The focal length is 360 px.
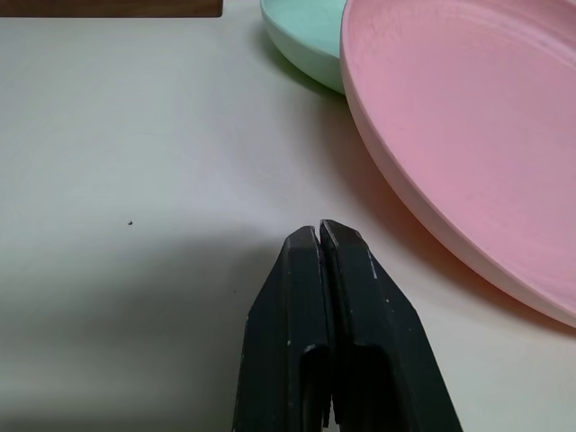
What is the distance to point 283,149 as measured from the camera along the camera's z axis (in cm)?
16.5

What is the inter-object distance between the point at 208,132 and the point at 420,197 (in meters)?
0.099

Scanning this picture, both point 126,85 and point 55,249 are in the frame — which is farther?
point 126,85

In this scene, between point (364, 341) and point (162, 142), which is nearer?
point (364, 341)

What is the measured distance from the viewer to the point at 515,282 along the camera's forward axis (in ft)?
0.378

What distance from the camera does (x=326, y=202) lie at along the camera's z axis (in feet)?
0.473

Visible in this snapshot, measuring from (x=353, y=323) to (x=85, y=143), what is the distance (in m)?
0.135

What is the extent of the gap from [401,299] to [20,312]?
0.097 metres

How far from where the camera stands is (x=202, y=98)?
0.609 feet

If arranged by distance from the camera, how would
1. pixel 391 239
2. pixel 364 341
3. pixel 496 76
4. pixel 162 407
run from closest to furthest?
pixel 364 341, pixel 162 407, pixel 391 239, pixel 496 76

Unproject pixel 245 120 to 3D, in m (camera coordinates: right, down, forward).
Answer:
(-0.020, -0.048, 0.178)

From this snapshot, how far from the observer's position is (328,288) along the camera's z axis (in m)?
0.072

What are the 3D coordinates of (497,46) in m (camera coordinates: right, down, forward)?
(0.122, -0.098, 0.203)

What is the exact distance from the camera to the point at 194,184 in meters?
0.139

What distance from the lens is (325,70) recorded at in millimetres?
185

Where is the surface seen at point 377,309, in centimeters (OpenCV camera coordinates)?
(1.7, 1.7, 6.4)

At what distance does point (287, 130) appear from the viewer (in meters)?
0.177

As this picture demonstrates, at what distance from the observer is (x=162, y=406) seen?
0.275ft

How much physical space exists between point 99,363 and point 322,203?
0.093 meters

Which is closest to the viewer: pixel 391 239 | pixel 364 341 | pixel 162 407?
pixel 364 341

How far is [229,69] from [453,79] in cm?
12.6

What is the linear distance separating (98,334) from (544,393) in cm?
12.8

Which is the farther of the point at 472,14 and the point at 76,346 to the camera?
the point at 472,14
